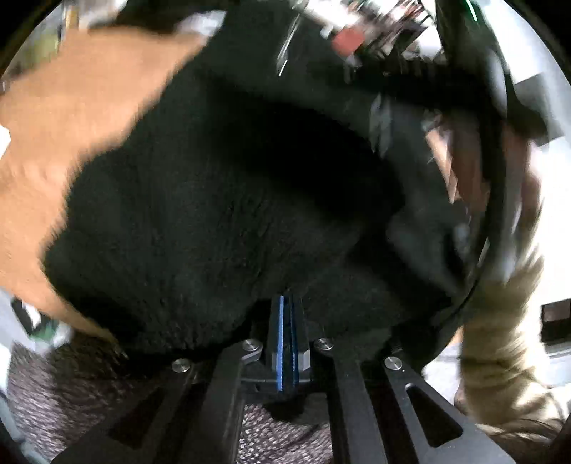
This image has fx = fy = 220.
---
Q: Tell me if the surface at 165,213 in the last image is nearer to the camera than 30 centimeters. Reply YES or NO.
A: YES
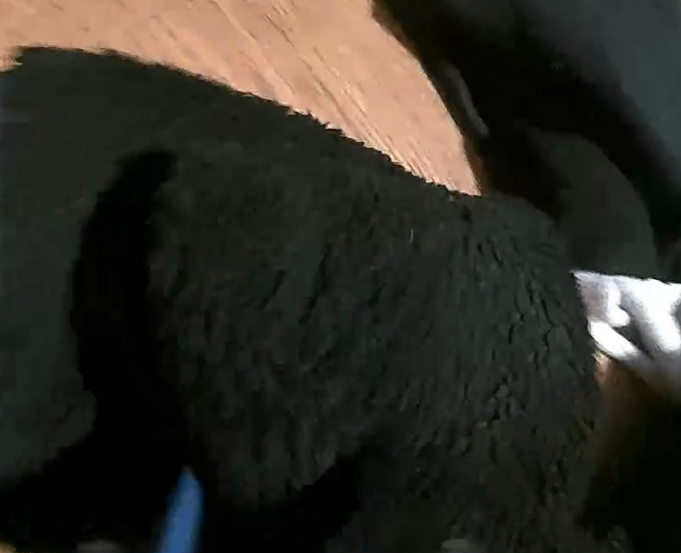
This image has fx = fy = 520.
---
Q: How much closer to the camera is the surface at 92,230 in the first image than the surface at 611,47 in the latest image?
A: 15.3 centimeters
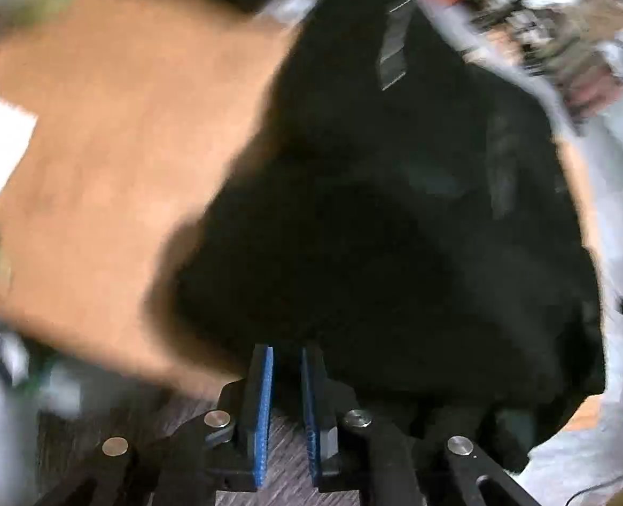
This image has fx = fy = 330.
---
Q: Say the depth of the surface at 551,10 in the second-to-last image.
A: 27.0 centimeters
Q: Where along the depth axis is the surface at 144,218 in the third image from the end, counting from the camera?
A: 12.5 centimeters
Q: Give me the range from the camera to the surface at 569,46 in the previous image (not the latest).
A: 26.3 centimeters
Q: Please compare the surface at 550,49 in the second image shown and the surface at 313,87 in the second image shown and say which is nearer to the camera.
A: the surface at 313,87 in the second image shown
